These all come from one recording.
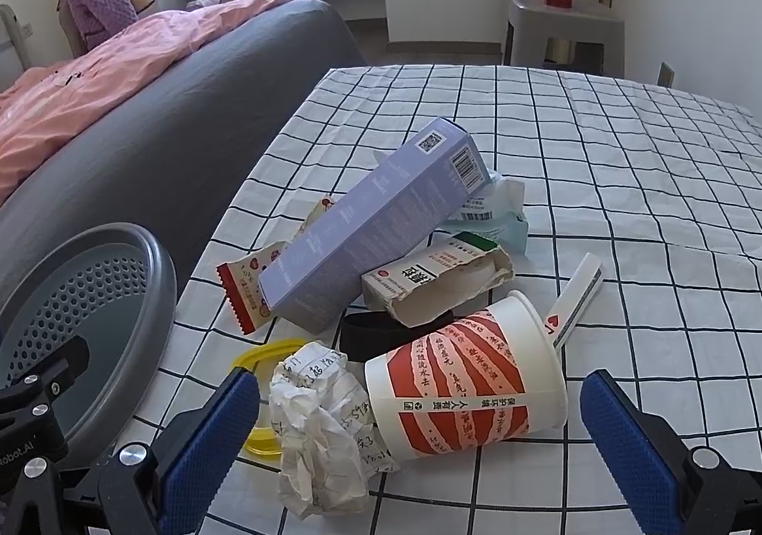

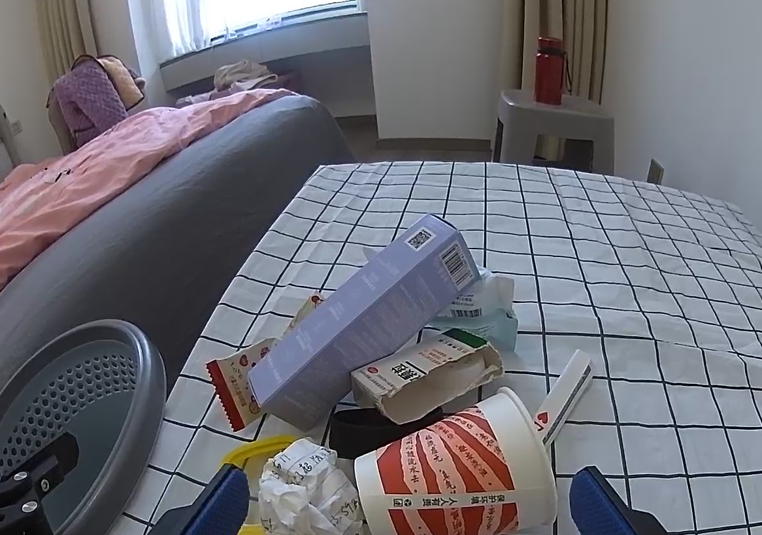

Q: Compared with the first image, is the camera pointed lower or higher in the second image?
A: higher
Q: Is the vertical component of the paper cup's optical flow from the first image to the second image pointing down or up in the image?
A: down
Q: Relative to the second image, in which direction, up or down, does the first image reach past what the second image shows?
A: down
